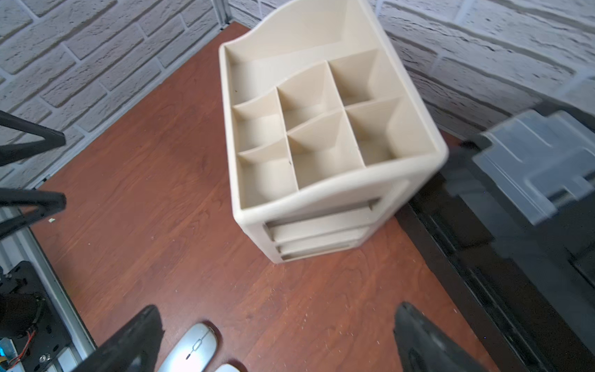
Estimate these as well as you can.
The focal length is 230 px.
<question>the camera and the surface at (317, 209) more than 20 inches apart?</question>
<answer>no</answer>
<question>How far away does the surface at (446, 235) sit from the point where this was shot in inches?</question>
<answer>The distance from the camera to the surface at (446, 235) is 12.0 inches.</answer>
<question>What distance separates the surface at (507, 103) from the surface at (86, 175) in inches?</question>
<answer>In the real scene, the surface at (507, 103) and the surface at (86, 175) are separated by 32.4 inches, point to point.</answer>
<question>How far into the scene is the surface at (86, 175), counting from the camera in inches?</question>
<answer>Relative to the camera, the surface at (86, 175) sits at a depth of 19.5 inches.</answer>
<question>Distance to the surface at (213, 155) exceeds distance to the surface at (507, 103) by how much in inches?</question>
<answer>The extra depth of the surface at (213, 155) over the surface at (507, 103) is 4.0 inches.</answer>
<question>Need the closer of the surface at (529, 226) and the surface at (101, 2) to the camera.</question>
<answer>Comparing the surface at (529, 226) and the surface at (101, 2), the smaller distance from the camera belongs to the surface at (529, 226).</answer>
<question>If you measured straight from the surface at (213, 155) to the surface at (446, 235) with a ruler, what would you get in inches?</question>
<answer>The real-world distance between the surface at (213, 155) and the surface at (446, 235) is approximately 17.2 inches.</answer>
